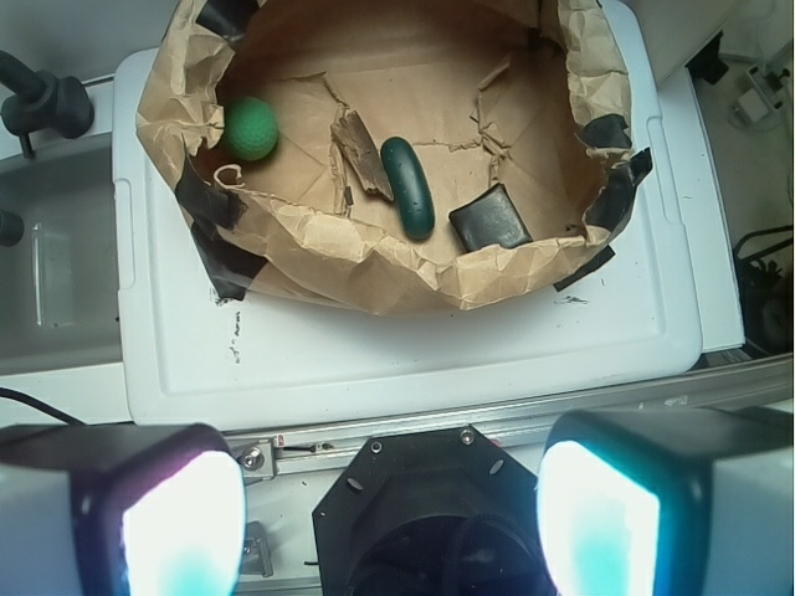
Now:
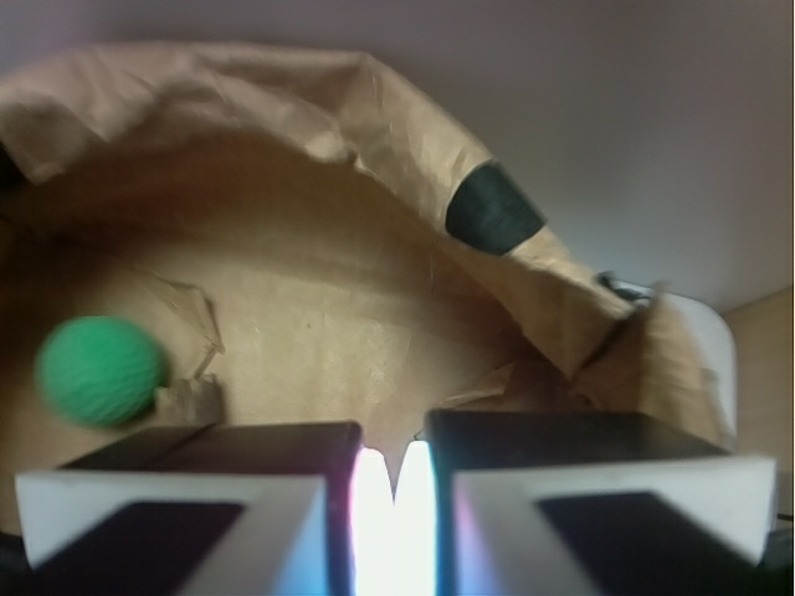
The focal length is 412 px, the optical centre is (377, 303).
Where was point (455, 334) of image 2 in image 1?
[473, 56]
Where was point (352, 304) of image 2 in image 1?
[410, 59]
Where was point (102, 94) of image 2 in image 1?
out of view
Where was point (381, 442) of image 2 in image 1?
[454, 125]
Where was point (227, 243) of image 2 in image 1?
[328, 48]
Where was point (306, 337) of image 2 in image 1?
[391, 85]
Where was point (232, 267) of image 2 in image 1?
[335, 61]
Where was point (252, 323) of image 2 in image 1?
[359, 88]
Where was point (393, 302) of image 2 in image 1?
[432, 50]
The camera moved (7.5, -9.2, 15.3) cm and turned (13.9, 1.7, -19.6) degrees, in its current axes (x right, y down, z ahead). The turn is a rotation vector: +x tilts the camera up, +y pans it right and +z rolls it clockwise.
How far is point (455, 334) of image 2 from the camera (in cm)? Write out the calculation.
Same point in image 1: (473, 56)
Lens distortion: too large to triangulate
Estimated depth ~ 18.8 cm
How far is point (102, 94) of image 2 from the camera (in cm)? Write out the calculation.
Same point in image 1: out of view, so can't triangulate
Estimated depth ~ 10.2 cm
